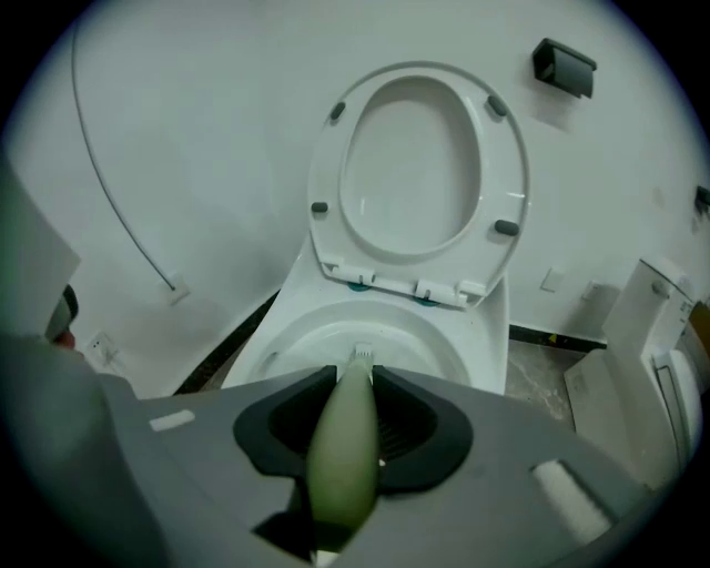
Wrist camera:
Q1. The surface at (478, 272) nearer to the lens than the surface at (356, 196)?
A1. yes

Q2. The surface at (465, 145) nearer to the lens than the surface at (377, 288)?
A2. yes

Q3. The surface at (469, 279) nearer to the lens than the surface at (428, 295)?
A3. yes

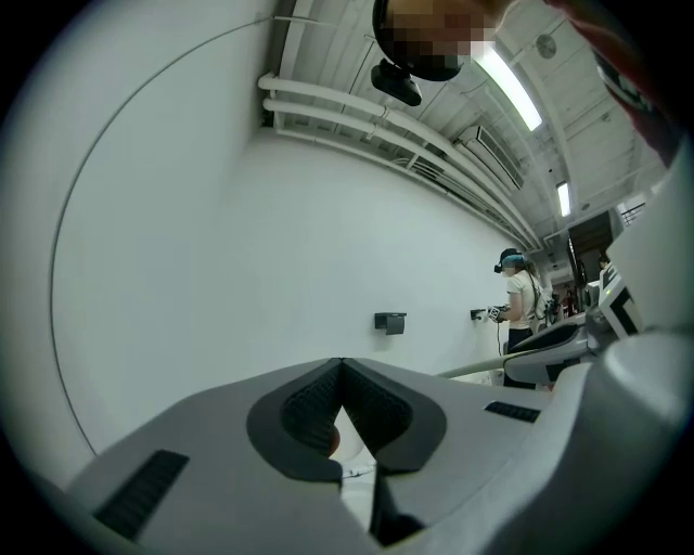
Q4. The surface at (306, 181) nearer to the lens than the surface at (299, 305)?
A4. no

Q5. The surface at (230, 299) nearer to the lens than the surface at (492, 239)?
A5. yes

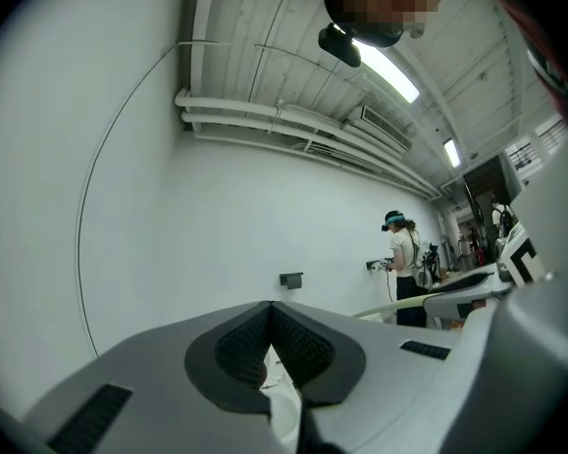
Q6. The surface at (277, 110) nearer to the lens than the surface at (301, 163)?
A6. yes

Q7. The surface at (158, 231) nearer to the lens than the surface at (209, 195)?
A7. yes

